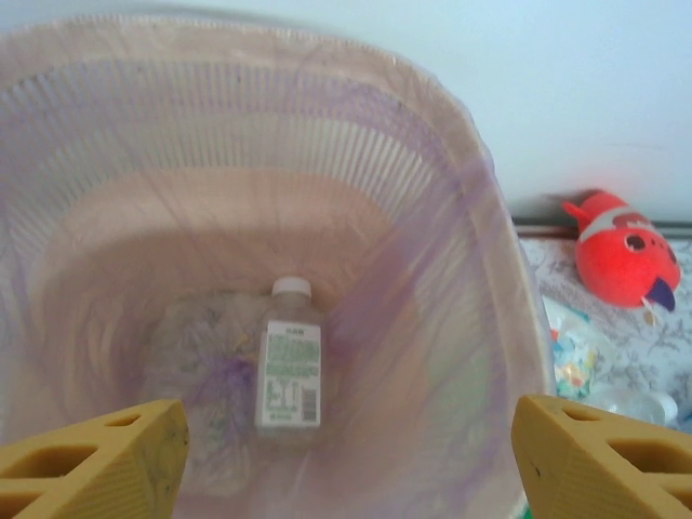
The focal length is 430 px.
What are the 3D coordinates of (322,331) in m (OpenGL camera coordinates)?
(-0.018, -0.069, -0.409)

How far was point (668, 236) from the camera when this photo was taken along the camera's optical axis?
0.64m

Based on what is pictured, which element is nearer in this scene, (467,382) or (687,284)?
(467,382)

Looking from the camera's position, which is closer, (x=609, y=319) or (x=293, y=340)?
(x=293, y=340)

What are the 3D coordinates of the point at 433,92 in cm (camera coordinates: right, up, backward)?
(4.8, 8.7, -22.1)

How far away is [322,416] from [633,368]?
392mm

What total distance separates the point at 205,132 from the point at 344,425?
10.18 inches

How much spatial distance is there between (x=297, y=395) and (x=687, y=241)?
62.4cm

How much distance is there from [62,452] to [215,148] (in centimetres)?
20.6

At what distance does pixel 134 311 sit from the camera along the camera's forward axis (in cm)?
34.4

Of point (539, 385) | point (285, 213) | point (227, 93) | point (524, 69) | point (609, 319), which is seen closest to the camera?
point (539, 385)

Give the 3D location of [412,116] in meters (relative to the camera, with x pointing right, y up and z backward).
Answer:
(0.038, 0.076, -0.225)

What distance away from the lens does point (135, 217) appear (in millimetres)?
270

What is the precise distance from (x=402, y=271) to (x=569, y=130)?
30.9 cm

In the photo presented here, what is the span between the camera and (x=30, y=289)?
0.22 m

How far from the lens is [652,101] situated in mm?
430

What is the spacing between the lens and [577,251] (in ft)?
1.69

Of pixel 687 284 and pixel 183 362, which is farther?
pixel 687 284

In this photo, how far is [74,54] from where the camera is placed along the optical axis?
190 millimetres

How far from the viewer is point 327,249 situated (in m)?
0.36

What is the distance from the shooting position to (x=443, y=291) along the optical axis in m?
0.24

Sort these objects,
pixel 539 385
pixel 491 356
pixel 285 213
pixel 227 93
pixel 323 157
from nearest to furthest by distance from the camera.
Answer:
1. pixel 539 385
2. pixel 491 356
3. pixel 227 93
4. pixel 323 157
5. pixel 285 213

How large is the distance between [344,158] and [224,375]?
245 mm
